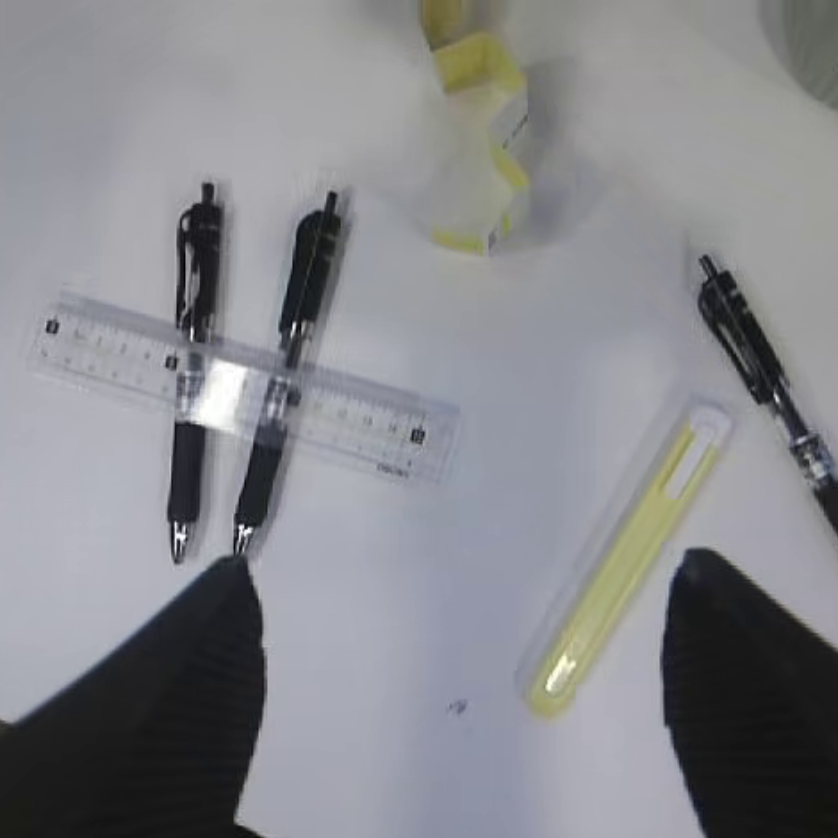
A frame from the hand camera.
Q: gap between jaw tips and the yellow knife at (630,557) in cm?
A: 21.3 cm
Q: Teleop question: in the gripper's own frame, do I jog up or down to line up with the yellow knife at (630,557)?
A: down
